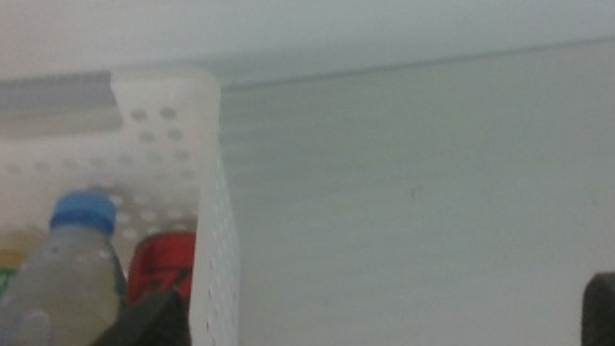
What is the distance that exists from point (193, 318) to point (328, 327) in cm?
16.8

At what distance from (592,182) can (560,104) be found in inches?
2.83

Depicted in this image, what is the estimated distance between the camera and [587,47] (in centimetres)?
59.3

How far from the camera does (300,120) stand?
0.583 meters

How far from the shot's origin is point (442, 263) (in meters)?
0.492

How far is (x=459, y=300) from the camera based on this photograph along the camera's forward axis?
474 mm

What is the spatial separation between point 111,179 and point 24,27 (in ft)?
0.534

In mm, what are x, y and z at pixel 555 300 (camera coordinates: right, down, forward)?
(144, 74, 466)

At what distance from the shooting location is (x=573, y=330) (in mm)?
452

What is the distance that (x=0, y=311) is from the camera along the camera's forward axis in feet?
1.289

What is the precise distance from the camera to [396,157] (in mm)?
549

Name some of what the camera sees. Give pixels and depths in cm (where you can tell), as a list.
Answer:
- blue-capped water bottle (47,304)
- red soda can (164,264): 45.0 cm

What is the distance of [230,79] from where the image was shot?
0.610 m

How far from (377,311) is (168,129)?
0.161 meters

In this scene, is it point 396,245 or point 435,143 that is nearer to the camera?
point 396,245

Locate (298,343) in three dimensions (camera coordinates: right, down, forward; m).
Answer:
(-0.005, 0.097, 0.470)

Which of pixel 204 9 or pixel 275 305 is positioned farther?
pixel 204 9

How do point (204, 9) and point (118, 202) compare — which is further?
point (204, 9)
